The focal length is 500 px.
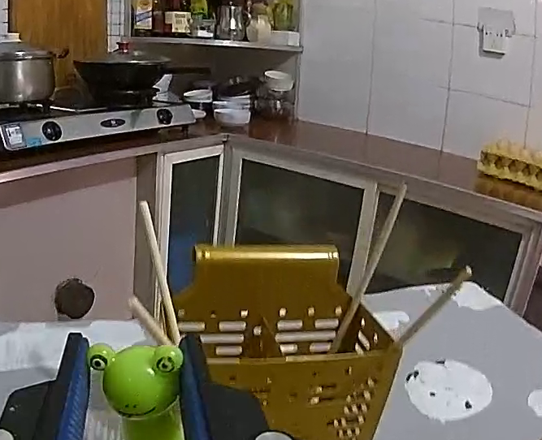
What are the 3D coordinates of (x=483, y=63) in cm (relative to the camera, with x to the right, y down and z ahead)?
(82.5, -56.1, 169.8)

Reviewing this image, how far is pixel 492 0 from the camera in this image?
1.610 meters

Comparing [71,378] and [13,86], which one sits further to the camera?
[13,86]

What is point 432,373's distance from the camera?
50.6cm

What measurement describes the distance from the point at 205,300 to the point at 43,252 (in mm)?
1029

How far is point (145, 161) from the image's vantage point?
4.738ft

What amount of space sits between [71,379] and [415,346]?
517 millimetres

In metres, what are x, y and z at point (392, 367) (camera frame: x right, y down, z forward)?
(0.083, 0.093, 0.313)

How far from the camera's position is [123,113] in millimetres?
1376

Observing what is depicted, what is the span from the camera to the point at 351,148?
5.463 ft

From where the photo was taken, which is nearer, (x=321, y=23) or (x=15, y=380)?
(x=15, y=380)

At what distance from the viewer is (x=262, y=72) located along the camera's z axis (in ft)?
7.212

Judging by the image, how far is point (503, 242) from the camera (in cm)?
128.8

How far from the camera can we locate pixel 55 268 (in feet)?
4.156

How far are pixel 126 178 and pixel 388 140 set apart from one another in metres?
1.027

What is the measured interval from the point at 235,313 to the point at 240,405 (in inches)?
10.32
